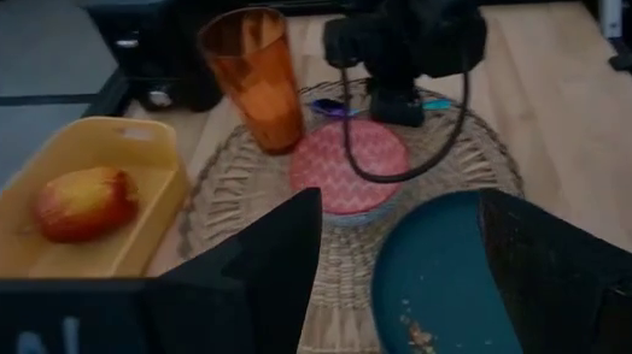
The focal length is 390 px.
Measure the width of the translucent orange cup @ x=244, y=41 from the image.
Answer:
3 in
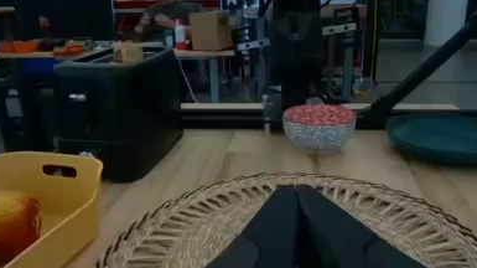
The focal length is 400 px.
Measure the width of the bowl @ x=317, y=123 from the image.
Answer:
4 in
